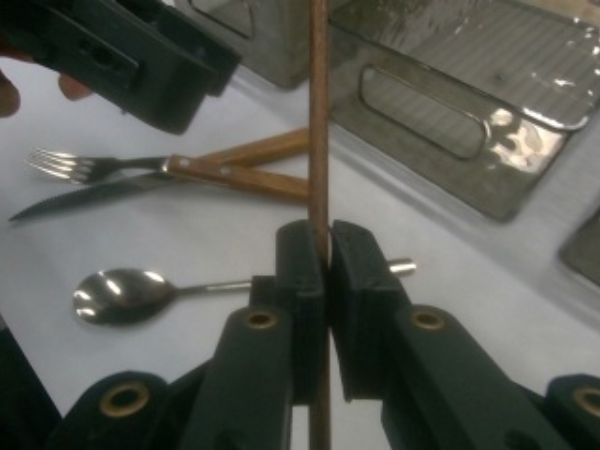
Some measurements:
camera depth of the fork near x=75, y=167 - 10.9 in
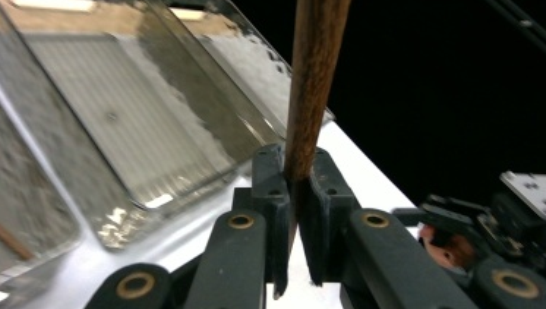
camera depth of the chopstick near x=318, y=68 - 2.5 in
